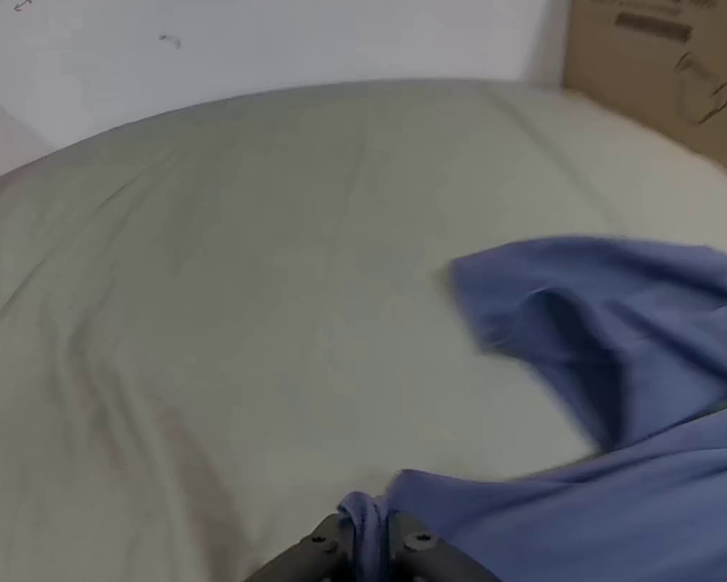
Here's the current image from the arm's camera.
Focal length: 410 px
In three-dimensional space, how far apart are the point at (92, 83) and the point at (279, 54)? 43.4 cm
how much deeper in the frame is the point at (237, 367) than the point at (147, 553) 7.2 cm
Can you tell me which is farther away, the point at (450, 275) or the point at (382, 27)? The point at (382, 27)
